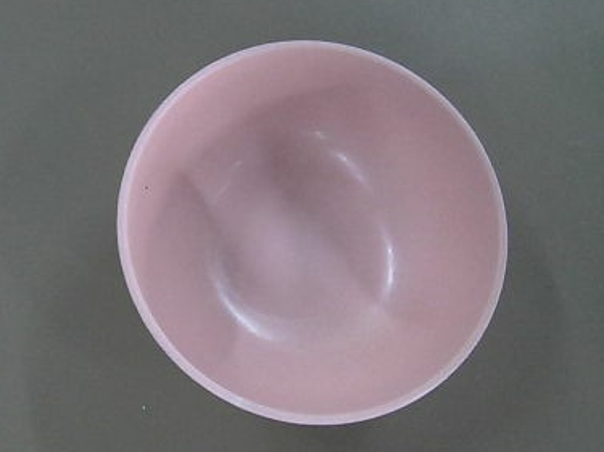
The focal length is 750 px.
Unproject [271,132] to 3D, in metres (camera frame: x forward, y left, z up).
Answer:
(0.311, 0.013, 0.039)

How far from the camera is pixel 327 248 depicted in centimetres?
31.4

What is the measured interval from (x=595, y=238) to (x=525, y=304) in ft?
0.147

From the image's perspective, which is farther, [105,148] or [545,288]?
[545,288]

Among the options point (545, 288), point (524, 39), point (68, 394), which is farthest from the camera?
point (524, 39)

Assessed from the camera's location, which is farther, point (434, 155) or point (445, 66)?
point (445, 66)

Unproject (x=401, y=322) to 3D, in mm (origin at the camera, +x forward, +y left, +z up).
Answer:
(297, -39, -38)

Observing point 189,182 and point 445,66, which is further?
point 445,66

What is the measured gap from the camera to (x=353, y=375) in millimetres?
278

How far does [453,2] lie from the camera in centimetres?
35.4

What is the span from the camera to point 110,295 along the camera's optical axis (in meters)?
0.295

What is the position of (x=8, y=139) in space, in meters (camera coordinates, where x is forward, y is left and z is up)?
(0.301, 0.120, 0.036)

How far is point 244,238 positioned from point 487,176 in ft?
0.323

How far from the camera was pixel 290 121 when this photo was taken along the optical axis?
0.309 metres

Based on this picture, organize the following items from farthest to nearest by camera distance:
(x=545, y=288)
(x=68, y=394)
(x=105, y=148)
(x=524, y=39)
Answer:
(x=524, y=39) > (x=545, y=288) > (x=105, y=148) > (x=68, y=394)

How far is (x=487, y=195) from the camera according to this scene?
0.280 metres

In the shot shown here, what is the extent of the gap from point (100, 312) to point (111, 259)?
0.072ft

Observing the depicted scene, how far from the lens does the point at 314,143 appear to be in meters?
0.317

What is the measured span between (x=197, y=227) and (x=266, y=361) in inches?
2.38

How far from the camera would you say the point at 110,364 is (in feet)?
0.947

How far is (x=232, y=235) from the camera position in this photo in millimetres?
308

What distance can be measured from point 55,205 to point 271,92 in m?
0.099

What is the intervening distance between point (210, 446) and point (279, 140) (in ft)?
0.418
